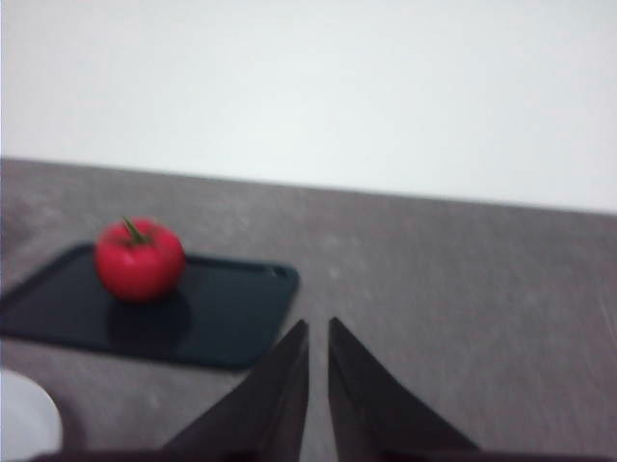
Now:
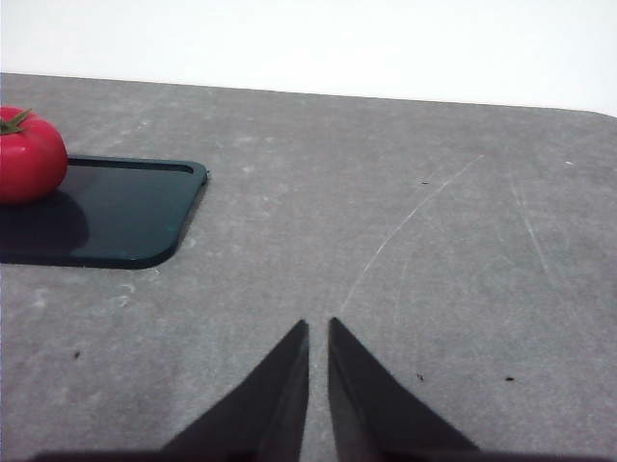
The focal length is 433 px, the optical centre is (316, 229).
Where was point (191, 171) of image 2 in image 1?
[283, 274]
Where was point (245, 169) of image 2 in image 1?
[332, 273]
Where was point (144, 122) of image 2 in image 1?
[244, 221]
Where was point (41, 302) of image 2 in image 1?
[155, 401]
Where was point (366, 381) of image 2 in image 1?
on the gripper
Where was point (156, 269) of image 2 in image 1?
hidden
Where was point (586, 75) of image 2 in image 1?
out of view
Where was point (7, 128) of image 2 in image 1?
[141, 240]
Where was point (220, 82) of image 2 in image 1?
[310, 182]
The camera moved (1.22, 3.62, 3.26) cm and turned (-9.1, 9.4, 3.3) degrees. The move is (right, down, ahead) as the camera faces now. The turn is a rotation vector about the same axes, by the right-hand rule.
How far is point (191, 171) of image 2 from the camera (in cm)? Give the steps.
Same point in image 1: (283, 274)
Lens distortion: small
Without the rotation = (283, 274) rotated by (9.1, -9.4, -3.3) degrees = (211, 209)
Shift in y = 209 - 171 = 38 px
Pixels from centre = 209 - 229 = -20 px
Depth = (focal length · move down - pixels from centre · move ahead) / shift = (433 · 3.62 - (-20) · 3.26) / 38 = (1567.46 - (-65.2)) / 38 = 1632.66 / 38 = 43.0 cm
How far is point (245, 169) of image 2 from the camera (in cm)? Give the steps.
Same point in image 1: (332, 273)
Lens distortion: small
Without the rotation = (332, 273) rotated by (9.1, -9.4, -3.3) degrees = (261, 205)
Shift in y = 205 - 169 = 36 px
Pixels from centre = 205 - 229 = -24 px
Depth = (focal length · move down - pixels from centre · move ahead) / shift = (433 · 3.62 - (-24) · 3.26) / 36 = (1567.46 - (-78.24)) / 36 = 1645.7 / 36 = 45.7 cm
